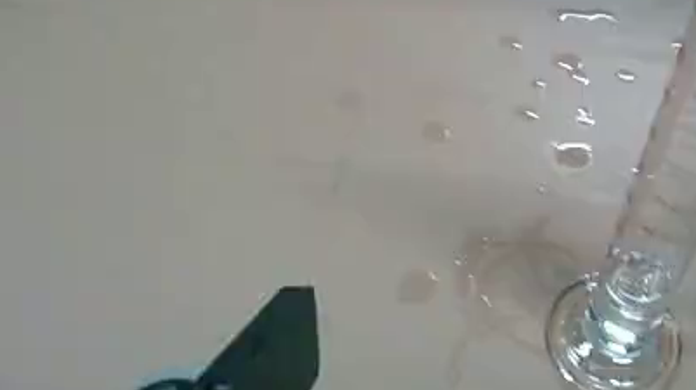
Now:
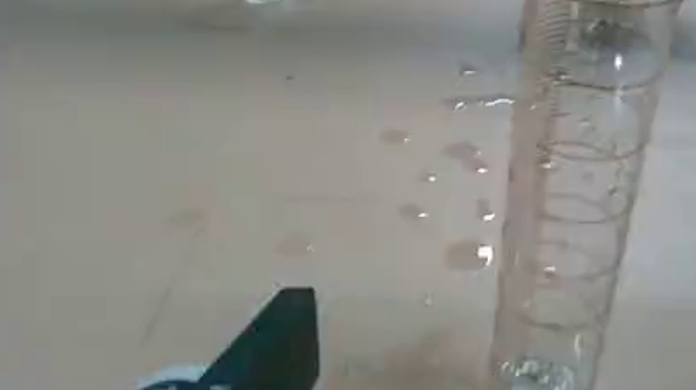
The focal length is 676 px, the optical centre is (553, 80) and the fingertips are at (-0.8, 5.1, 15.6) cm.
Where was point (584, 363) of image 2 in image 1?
[677, 258]
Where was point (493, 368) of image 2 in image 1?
[609, 252]
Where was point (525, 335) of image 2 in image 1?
[634, 234]
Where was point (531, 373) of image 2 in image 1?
[634, 259]
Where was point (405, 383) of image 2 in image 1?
[526, 249]
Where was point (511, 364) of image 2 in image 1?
[621, 251]
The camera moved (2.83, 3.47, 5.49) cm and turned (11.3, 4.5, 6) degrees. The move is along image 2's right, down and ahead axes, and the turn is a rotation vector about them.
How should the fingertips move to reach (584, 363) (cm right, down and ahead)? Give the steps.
Match in image 1: (677, 258)
Lens distortion: small
With the camera's turn undone = (677, 258) rotated by (-11.3, -4.5, -6) degrees = (656, 394)
Shift in x = 656 − 584 = 72 px
Pixels from centre = 656 − 553 = 103 px
Depth = (focal length × move right − pixels from centre × move ahead) / shift = (676 × 2.83 − 103 × 5.49) / 72 = (1913.08 − 565.47) / 72 = 1347.61 / 72 = 18.7 cm
Right of the camera = (x − centre x) × depth / focal length = (584 − 553) × 18.7 / 676 = 0.9 cm
Down from the camera = (y − centre y) × depth / focal length = (363 − 80) × 18.7 / 676 = 7.8 cm
From the fingertips = (right, down, depth) − fingertips = (0.9, 7.8, 18.7) − (-0.8, 5.1, 15.6) = (1.7, 2.7, 3.1) cm
Between the fingers? no
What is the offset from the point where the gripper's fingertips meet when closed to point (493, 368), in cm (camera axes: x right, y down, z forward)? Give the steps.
Match in image 1: (609, 252)
Lens distortion: small
With the camera's turn undone = (609, 252) rotated by (-11.3, -4.5, -6) degrees = (584, 397)
Shift in x = 584 − 493 = 91 px
Pixels from centre = 584 − 553 = 31 px
Depth = (focal length × move right − pixels from centre × move ahead) / shift = (676 × 2.83 − 31 × 5.49) / 91 = (1913.08 − 170.19) / 91 = 1742.89 / 91 = 19.2 cm
Right of the camera = (x − centre x) × depth / focal length = (493 − 553) × 19.2 / 676 = -1.7 cm
Down from the camera = (y − centre y) × depth / focal length = (368 − 80) × 19.2 / 676 = 8.2 cm
From the fingertips = (right, down, depth) − fingertips = (-1.7, 8.2, 19.2) − (-0.8, 5.1, 15.6) = (-0.9, 3.1, 3.6) cm
Between the fingers? no
